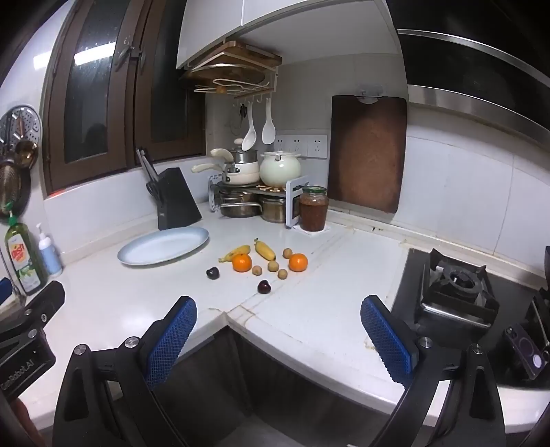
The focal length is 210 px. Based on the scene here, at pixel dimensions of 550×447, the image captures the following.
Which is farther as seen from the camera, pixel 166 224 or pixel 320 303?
pixel 166 224

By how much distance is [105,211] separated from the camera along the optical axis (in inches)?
22.80

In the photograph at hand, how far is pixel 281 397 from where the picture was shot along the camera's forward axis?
1.390ft

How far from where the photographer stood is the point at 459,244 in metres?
0.521

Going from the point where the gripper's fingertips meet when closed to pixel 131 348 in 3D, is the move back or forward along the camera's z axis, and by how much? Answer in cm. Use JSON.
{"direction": "back", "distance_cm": 6.9}

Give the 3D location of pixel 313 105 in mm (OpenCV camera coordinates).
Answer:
(135, -500, 695)

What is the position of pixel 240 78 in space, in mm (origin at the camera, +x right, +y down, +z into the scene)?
(-128, -538, 572)

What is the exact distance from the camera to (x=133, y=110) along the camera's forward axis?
587 millimetres

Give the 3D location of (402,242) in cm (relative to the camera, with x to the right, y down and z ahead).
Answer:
(43.0, 2.2, 64.2)

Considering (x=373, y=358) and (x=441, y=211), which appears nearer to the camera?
(x=373, y=358)

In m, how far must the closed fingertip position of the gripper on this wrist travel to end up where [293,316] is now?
0.267

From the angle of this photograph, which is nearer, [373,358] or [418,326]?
[373,358]

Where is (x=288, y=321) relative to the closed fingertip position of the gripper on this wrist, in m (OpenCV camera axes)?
(0.019, 0.116, 0.230)

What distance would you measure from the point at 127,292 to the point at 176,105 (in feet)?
2.584

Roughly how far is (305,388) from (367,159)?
672mm

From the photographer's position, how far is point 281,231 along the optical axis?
0.726 m

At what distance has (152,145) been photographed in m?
0.710

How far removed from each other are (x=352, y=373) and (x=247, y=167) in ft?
2.502

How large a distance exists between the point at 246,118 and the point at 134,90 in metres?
0.509

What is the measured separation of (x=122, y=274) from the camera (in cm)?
46.1

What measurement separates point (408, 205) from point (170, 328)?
73.8 centimetres

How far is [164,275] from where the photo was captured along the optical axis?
47.6 cm

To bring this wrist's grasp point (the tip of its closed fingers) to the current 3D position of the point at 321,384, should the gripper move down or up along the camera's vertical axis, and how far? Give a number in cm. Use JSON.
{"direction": "down", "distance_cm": 19.3}

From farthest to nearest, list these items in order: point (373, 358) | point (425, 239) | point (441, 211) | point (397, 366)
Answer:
1. point (425, 239)
2. point (441, 211)
3. point (373, 358)
4. point (397, 366)

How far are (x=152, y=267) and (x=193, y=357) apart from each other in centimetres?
28.2

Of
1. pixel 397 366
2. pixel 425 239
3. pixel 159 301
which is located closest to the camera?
pixel 397 366

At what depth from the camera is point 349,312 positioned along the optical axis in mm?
374
